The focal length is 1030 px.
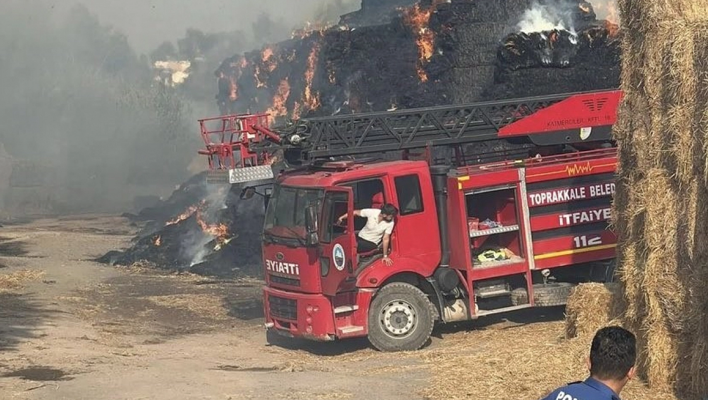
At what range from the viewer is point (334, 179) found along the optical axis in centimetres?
1498

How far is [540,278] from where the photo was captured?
1623 centimetres

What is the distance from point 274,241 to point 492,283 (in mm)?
3389

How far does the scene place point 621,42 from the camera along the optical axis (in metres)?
11.8

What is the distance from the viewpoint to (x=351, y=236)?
14.7m

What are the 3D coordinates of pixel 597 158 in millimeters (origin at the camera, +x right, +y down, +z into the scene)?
(3837, -647, 16266)

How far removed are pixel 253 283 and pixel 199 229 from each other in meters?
6.06

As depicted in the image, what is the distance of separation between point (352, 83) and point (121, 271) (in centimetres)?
1133

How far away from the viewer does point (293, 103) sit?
41312mm

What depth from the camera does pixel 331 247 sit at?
14852 millimetres

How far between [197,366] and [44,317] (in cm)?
548

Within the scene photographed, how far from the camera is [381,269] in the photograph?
49.3 feet

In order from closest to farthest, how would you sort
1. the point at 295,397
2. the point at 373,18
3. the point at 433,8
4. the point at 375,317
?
the point at 295,397
the point at 375,317
the point at 433,8
the point at 373,18

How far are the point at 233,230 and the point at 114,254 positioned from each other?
3499 mm

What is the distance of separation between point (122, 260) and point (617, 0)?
18.7 metres

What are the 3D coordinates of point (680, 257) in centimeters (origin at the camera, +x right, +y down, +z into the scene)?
(338, 60, 1069)

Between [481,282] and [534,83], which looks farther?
[534,83]

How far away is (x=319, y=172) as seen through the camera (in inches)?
612

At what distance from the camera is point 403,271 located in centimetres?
1519

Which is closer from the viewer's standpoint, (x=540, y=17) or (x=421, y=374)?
(x=421, y=374)

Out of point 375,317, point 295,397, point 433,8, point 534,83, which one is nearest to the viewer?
point 295,397

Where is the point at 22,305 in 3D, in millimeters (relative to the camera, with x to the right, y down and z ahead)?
(-6413, 2032, 19969)

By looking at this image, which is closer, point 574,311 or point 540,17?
point 574,311
